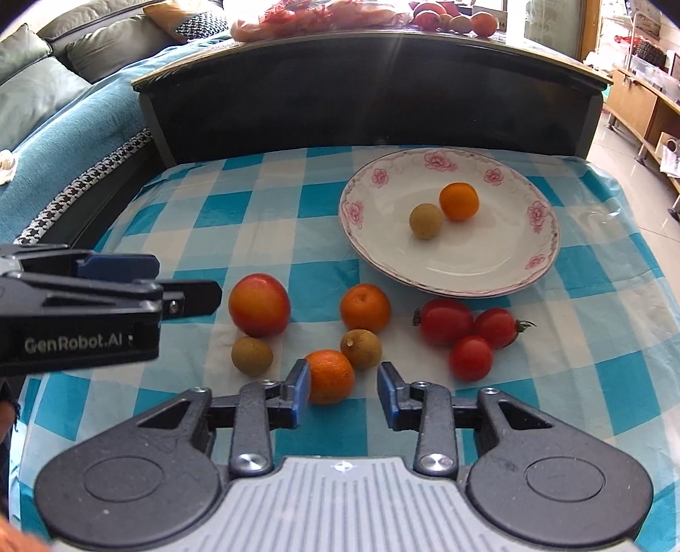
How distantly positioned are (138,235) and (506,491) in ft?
1.181

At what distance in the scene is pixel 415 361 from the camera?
0.623ft

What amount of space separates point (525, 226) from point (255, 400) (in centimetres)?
24.2

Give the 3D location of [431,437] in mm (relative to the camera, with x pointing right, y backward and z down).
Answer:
(21, -68, 33)

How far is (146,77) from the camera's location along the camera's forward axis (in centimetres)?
28.6

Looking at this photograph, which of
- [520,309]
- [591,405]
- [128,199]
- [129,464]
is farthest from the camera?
[128,199]

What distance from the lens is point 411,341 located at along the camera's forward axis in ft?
0.650

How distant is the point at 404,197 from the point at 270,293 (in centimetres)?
15.3

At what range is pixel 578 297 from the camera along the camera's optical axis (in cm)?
19.5

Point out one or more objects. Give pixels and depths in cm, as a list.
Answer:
- rough brown longan (361,348): 17.7 cm
- blue-and-white checked cloth (238,212): 29.0 cm
- dull tan longan (426,221): 22.5 cm
- smooth orange mandarin (459,201): 22.9 cm

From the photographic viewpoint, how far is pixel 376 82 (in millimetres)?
280

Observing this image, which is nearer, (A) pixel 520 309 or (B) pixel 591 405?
(B) pixel 591 405

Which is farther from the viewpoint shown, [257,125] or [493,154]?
[257,125]

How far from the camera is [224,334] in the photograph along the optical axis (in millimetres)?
212

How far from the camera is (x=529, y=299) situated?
0.202 meters

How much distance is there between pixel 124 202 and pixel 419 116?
43.0 cm

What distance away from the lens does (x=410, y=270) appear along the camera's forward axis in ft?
0.722

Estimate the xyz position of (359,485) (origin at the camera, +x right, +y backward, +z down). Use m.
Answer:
(0.003, -0.052, 0.035)
